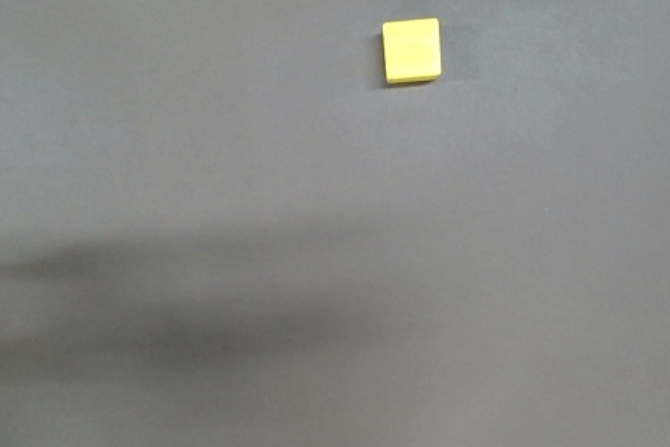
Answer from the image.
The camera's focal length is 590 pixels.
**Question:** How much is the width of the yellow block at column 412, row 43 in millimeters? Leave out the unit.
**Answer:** 48

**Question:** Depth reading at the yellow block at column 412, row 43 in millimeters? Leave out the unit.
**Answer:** 513

